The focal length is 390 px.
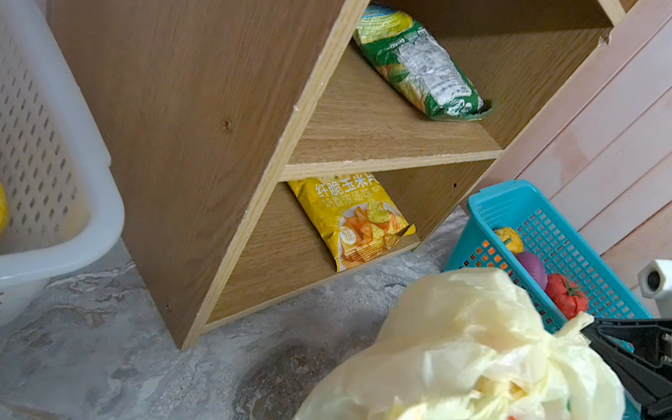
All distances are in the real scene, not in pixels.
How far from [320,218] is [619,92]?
510 mm

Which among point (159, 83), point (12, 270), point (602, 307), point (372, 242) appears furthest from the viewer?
point (602, 307)

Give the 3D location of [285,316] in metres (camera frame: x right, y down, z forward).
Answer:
(-0.044, 0.091, 0.356)

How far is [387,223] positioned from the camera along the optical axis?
44.5cm

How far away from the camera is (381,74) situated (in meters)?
0.35

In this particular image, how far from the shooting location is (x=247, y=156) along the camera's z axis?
20.3 centimetres

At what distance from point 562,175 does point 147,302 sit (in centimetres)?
62.9

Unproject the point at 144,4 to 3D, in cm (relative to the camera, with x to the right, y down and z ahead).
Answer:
(-10.7, -10.9, 25.0)

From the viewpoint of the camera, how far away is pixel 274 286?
348mm

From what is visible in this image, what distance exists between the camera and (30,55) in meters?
0.27

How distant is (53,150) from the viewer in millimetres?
251

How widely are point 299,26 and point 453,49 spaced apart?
330mm

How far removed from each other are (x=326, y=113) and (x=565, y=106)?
53.6 cm

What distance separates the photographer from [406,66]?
335 mm

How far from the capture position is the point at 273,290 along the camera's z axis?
1.126ft

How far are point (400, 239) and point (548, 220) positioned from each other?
0.957 ft

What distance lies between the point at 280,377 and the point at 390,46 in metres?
0.28

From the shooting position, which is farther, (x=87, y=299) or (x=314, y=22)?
(x=87, y=299)

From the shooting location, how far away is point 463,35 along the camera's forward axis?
1.417ft

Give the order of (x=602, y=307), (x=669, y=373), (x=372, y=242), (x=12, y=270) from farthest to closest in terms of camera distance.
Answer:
(x=602, y=307)
(x=372, y=242)
(x=669, y=373)
(x=12, y=270)

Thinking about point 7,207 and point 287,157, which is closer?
point 287,157

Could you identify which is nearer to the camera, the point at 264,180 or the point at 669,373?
the point at 264,180

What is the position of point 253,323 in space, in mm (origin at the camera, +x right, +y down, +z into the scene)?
(-68, 91, 337)
